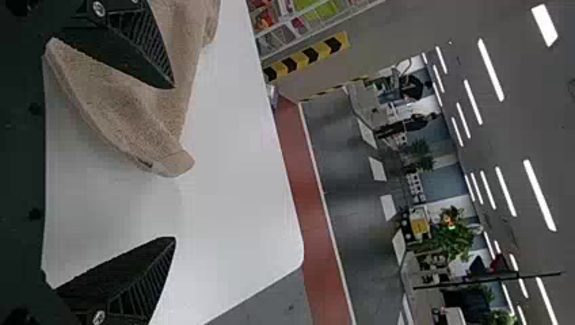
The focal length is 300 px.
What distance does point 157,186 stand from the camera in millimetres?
282

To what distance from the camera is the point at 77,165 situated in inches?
8.73

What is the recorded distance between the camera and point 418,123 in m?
8.420

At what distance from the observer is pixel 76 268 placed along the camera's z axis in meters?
0.200

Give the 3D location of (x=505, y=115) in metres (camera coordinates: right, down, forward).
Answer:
(4.129, -0.882, 5.650)

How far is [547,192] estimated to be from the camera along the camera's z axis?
4.752 metres

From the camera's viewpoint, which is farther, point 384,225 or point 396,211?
point 396,211

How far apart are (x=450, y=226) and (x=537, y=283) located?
2136 millimetres

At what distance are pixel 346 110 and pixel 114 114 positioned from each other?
597.4 centimetres

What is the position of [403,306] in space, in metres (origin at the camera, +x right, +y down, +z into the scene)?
(2.034, 2.661, 5.336)

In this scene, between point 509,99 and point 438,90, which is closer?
point 509,99

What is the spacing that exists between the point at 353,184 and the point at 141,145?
14.783 ft

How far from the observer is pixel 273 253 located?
16.57 inches

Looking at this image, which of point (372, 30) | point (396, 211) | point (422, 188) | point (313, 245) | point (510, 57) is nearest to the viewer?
point (372, 30)

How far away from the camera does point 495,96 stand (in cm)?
584.8

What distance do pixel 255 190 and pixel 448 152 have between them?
11363mm

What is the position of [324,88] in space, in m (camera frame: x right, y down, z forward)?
(0.329, -0.729, 2.955)

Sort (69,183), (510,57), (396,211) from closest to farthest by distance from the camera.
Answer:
(69,183), (510,57), (396,211)

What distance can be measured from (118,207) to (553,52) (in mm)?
4579

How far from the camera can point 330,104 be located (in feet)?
15.593

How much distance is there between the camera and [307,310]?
2106 mm

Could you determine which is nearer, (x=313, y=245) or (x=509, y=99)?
(x=313, y=245)

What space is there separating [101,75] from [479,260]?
6.881 m
